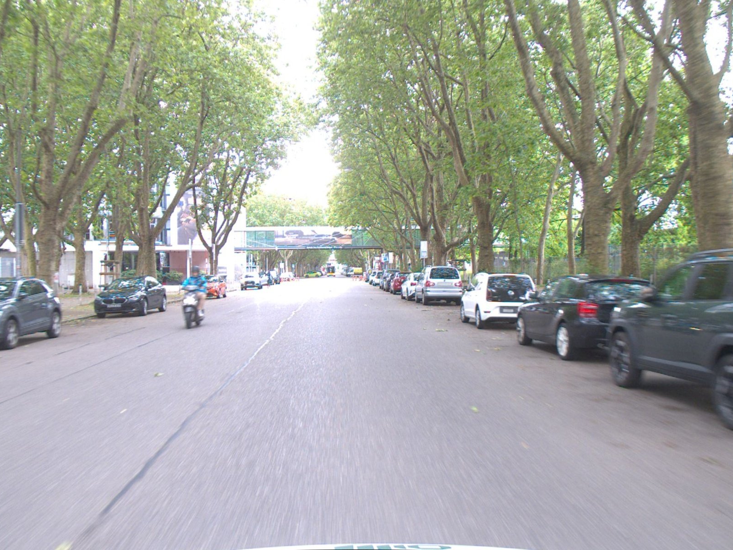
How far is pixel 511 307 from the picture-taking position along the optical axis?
63.8ft

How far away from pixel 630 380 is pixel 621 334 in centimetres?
63

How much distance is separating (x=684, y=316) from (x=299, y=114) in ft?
193

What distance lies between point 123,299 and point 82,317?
155 cm

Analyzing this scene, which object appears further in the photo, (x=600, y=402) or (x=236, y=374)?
(x=236, y=374)

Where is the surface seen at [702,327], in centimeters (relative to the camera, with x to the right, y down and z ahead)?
(355, 53, 788)

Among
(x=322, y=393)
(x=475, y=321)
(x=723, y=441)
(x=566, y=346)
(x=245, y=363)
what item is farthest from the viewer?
(x=475, y=321)

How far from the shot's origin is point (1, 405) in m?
8.87

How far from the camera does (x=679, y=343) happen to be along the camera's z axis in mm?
8301

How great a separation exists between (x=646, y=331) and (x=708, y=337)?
138 centimetres

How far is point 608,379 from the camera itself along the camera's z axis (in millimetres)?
10344

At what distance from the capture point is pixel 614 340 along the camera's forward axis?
10.2 m

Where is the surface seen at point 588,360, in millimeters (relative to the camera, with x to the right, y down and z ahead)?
(3768, 1372, 12622)

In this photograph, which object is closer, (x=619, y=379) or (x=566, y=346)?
(x=619, y=379)

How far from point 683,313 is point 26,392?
8306 mm

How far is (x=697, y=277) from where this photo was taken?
8237 mm

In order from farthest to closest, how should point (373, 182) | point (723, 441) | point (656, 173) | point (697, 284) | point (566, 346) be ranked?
1. point (373, 182)
2. point (656, 173)
3. point (566, 346)
4. point (697, 284)
5. point (723, 441)

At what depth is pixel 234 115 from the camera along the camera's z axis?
5225cm

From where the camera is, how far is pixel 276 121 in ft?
201

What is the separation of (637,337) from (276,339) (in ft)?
27.5

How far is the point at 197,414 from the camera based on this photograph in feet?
25.7

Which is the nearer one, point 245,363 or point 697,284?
point 697,284

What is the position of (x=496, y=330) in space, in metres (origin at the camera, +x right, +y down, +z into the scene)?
(3.33, 1.34, 18.99)
